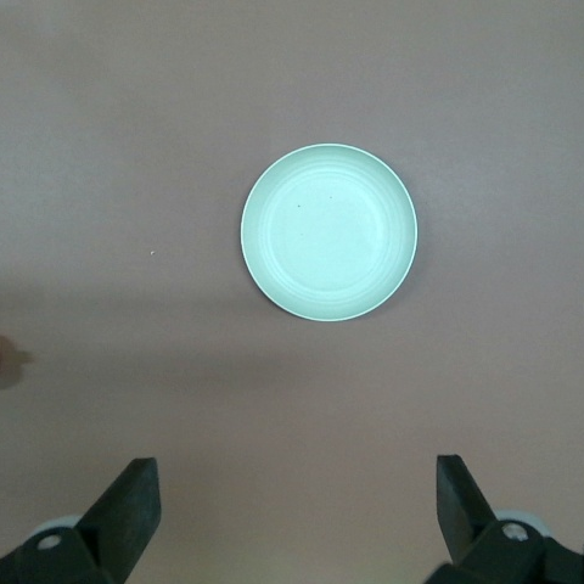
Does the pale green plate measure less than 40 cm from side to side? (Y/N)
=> Y.
